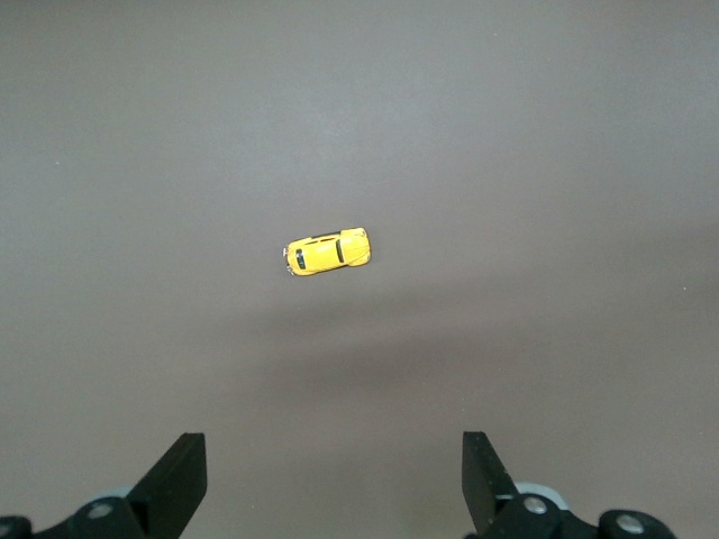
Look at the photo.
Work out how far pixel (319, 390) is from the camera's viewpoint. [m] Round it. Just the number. 0.61
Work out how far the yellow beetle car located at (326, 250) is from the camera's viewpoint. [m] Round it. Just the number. 0.54
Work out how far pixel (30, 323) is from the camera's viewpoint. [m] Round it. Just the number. 0.58
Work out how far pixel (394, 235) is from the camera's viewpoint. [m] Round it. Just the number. 0.57
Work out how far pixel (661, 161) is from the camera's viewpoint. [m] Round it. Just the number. 0.56
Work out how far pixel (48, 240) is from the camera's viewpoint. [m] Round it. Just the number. 0.56
